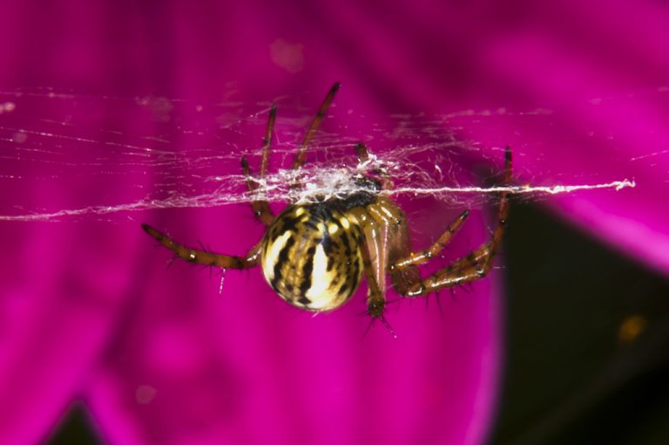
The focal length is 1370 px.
(1) How long is the yellow and black spider located at <346, 241> physically in centimetres? Tell me briefly.
Solution: Estimated 1.2 cm.
(2) How far does the yellow and black spider located at <346, 241> lie from the point of view of this shot in centimetres? Tell me briefly.
Solution: It's 4.6 cm away.
